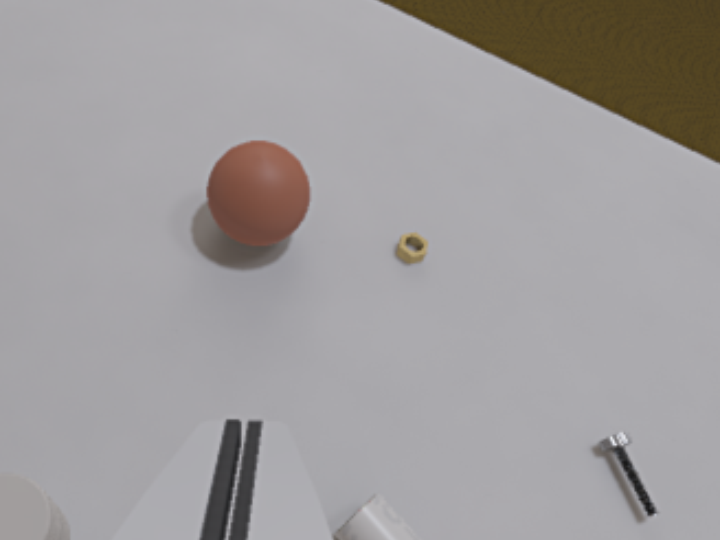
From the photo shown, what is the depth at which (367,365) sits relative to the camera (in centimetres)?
25.8

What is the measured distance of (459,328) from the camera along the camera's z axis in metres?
0.279

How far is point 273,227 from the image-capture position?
25.3 centimetres

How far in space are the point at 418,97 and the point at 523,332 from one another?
154mm

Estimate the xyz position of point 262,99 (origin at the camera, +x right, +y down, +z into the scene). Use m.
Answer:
(-0.054, -0.093, 0.334)

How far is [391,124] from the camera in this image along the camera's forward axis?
1.133 ft

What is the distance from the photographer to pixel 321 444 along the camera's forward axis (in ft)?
0.768

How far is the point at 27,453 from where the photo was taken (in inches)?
8.09

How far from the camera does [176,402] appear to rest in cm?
22.9

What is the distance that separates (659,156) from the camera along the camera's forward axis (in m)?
0.378

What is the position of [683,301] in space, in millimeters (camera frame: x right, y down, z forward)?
(157, 16, 319)

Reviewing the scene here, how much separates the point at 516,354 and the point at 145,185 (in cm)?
18.8
